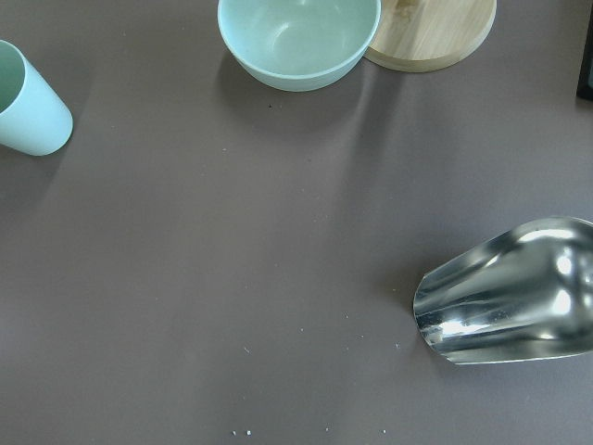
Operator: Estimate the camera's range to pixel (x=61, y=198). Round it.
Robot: Its depth is about 0.39 m.
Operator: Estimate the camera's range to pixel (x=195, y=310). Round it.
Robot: Its depth is about 0.35 m.
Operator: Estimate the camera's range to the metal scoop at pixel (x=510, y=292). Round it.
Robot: Its depth is about 0.32 m.
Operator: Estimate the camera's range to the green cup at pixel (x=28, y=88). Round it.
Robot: Its depth is about 0.33 m.
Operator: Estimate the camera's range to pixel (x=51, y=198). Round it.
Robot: Its depth is about 0.39 m.
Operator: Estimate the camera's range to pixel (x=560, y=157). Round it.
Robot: Its depth is about 0.36 m.
